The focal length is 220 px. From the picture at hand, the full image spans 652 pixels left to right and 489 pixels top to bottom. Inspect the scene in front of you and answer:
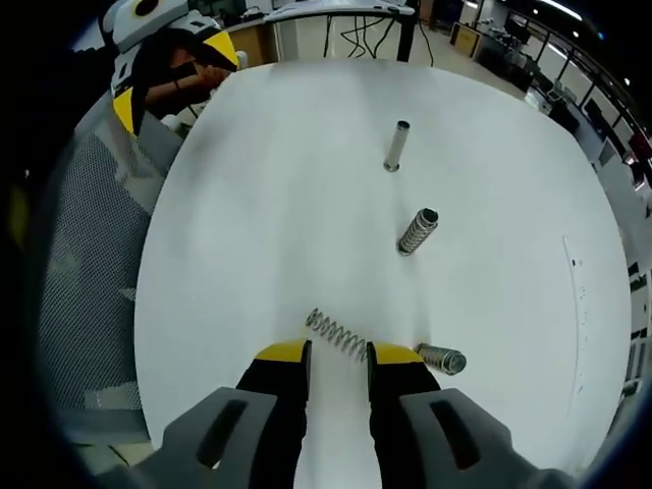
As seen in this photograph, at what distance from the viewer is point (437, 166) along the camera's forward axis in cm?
21.2

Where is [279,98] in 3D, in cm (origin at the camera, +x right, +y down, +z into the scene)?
(-8.6, -23.1, 26.5)

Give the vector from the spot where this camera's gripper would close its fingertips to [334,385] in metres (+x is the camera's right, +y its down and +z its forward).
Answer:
(-0.005, 0.041, 0.013)

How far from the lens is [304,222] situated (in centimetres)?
18.6

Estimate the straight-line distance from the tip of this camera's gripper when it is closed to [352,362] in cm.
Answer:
3.2

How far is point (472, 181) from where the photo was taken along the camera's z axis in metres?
0.207

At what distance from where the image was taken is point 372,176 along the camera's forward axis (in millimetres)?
205

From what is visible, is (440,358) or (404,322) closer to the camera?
(440,358)

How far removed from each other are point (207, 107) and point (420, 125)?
0.357 metres

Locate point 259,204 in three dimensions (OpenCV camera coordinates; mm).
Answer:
(-73, -42, 194)

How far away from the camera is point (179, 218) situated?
7.51 inches

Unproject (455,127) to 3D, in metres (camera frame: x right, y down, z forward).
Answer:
(0.176, -0.177, 0.243)

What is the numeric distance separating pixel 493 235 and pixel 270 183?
238 mm

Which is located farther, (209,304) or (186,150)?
(186,150)

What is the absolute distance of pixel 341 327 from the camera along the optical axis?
15.5 centimetres

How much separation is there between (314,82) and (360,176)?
233 mm

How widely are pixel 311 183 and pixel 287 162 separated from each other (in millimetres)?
41

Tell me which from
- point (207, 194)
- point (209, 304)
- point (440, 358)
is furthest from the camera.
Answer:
point (207, 194)

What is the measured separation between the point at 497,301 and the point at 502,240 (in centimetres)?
6.7

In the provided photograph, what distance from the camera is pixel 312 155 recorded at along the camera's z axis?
21.6 cm

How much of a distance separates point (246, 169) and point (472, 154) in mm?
282

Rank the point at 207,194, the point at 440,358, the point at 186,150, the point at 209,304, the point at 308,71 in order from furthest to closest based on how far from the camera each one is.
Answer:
the point at 308,71 → the point at 186,150 → the point at 207,194 → the point at 209,304 → the point at 440,358

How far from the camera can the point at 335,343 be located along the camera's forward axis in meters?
0.150

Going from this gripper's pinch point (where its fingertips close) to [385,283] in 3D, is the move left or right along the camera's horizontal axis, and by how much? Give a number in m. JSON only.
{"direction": "right", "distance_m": 0.036}

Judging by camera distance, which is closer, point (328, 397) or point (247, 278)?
point (328, 397)

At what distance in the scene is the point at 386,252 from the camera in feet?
0.579

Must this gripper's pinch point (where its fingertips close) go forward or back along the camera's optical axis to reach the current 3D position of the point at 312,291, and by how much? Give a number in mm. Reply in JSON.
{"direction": "forward", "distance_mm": 40}
